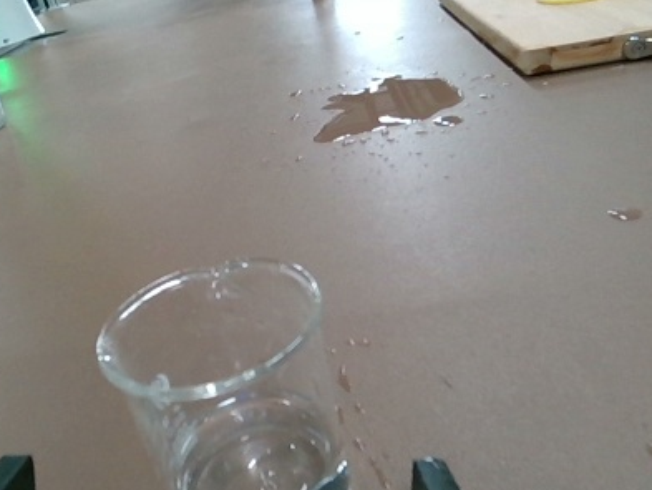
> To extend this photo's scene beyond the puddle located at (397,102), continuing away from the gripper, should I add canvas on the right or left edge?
right
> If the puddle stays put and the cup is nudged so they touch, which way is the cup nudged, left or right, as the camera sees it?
right
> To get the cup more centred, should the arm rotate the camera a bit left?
yes
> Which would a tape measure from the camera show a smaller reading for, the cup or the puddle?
the cup
